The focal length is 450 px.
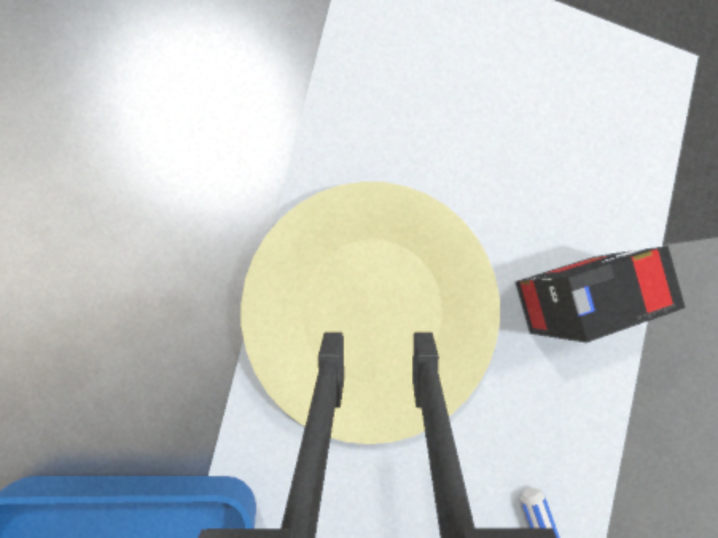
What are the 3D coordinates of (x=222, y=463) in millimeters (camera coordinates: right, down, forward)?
(-98, 141, 331)

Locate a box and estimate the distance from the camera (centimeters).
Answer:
(600,295), 29.4 centimeters

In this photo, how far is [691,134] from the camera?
1122 millimetres

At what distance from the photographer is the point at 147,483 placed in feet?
1.02

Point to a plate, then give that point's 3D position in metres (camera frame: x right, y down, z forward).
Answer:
[374,295], at (0.013, 0.020, 0.348)

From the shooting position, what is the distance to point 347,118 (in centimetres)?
35.8

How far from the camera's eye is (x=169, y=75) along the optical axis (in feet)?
1.13

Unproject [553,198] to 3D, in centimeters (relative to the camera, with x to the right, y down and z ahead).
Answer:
(16.5, -6.0, 37.7)

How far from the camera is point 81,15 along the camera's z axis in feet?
1.12

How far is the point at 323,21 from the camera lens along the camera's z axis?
0.36m

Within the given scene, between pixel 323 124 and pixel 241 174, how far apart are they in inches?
2.89

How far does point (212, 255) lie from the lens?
341 millimetres

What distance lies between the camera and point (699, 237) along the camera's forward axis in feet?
3.63
